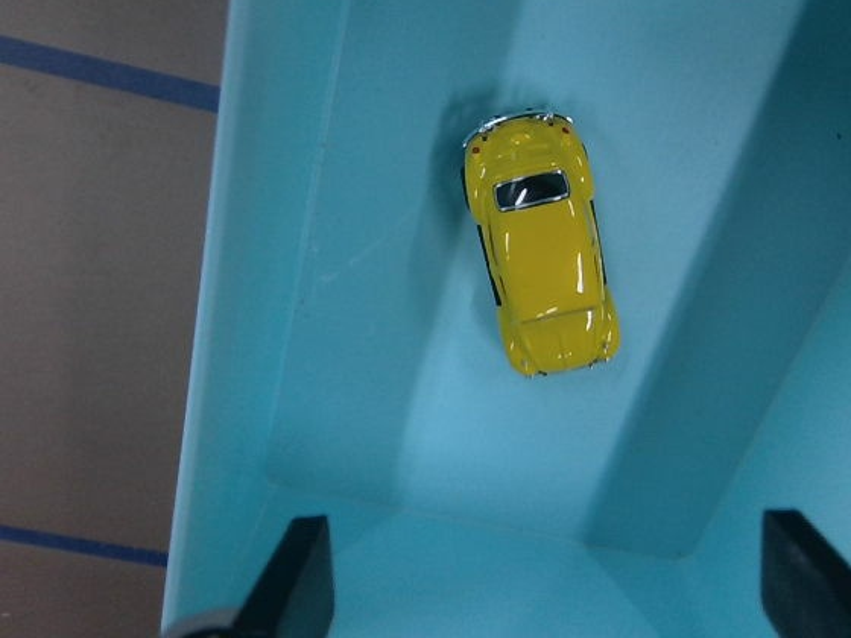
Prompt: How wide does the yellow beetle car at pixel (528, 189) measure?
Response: roughly 41 mm

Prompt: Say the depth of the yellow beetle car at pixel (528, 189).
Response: About 245 mm.

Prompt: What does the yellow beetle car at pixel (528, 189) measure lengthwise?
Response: 100 mm.

